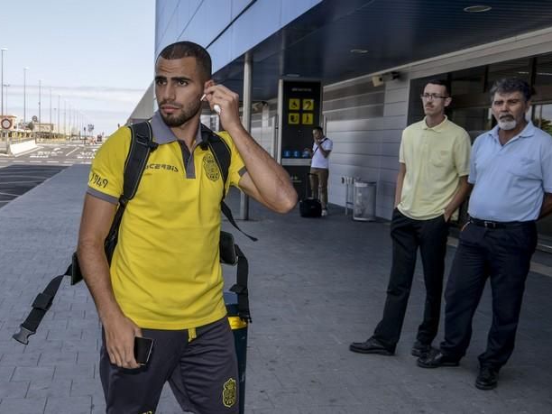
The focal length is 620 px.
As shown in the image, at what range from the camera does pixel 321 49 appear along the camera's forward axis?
1084 cm

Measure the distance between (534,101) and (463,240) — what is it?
6095 mm

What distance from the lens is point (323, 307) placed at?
6.19m

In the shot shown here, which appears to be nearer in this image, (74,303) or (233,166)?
(233,166)

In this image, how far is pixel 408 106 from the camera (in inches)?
502

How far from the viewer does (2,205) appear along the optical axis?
1556 centimetres

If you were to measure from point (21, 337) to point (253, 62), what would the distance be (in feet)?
37.8

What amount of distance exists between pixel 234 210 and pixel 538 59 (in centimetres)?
765

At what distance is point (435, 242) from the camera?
4409 millimetres

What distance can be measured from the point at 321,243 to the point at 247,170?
7.83 m

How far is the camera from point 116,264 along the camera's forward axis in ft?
7.16

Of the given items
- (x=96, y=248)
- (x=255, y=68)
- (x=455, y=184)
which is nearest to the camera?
(x=96, y=248)

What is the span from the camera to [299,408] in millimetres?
3828

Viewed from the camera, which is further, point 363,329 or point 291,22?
point 291,22

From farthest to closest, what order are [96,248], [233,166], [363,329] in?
[363,329], [233,166], [96,248]

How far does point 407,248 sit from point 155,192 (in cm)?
282

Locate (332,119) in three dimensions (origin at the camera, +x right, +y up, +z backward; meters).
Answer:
(1.58, 2.46, -17.53)

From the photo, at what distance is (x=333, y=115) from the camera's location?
17435mm

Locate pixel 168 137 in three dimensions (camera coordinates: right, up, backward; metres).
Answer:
(-0.37, 0.24, -2.16)

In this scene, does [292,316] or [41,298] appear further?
[292,316]

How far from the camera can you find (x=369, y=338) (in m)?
4.99

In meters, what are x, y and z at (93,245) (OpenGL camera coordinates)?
(-0.59, -0.12, -2.01)

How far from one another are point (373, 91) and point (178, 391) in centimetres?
1280
